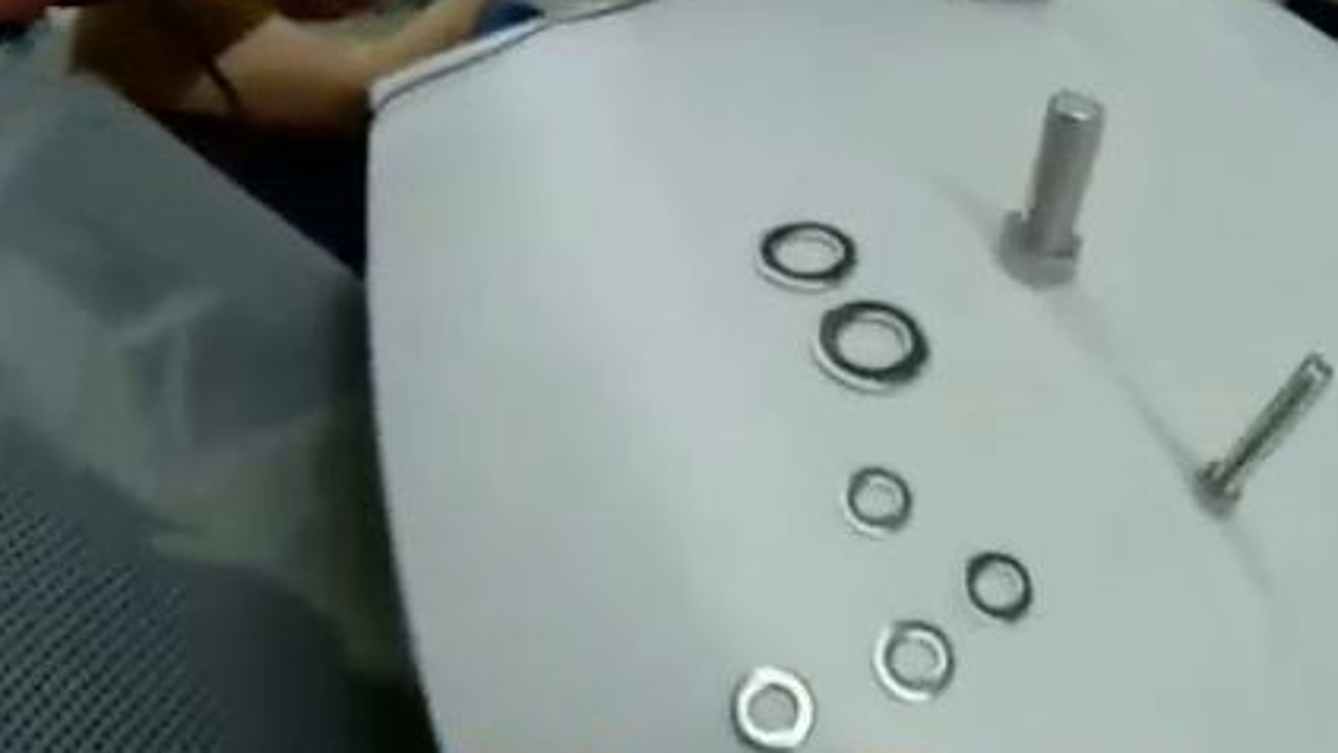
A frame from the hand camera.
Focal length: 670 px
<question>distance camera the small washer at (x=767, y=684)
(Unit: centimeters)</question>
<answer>Around 14.9cm.</answer>
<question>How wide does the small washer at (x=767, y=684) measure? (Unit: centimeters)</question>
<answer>The small washer at (x=767, y=684): about 1.8cm.</answer>
